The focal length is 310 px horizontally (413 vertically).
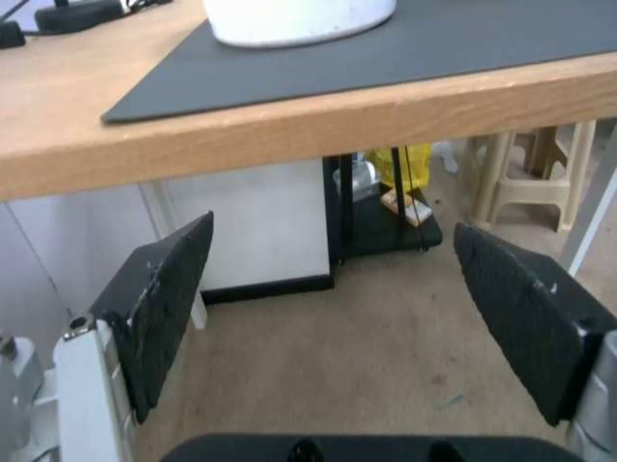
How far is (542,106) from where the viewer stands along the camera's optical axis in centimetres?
18.3

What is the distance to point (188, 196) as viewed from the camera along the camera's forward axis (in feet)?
3.254

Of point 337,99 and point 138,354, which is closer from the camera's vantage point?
point 138,354

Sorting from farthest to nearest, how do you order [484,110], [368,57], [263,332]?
[263,332] → [368,57] → [484,110]

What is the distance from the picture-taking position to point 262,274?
1.146 m

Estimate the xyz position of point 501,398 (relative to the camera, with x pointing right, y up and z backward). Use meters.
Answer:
(0.520, -0.335, -0.836)

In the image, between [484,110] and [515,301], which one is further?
[484,110]

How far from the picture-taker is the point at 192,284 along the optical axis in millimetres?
111

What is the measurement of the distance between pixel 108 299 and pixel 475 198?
4.806 ft

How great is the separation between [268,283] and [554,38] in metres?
1.023

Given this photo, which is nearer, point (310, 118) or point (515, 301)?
point (515, 301)

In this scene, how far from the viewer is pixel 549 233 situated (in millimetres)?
1255

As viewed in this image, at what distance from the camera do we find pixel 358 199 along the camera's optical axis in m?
1.376

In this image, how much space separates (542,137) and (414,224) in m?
0.697

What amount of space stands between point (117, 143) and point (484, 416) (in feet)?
3.075

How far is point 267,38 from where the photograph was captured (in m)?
0.270

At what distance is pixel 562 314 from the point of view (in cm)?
7.7

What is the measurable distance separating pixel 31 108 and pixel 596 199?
1283 mm

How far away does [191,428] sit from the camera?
887 millimetres

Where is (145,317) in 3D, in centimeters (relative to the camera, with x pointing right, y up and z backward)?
(-4.3, -1.7, -8.3)

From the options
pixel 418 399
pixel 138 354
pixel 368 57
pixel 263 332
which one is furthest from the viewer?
pixel 263 332

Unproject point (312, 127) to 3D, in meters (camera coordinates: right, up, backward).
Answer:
(0.003, 0.048, -0.189)

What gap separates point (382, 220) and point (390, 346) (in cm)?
43.6
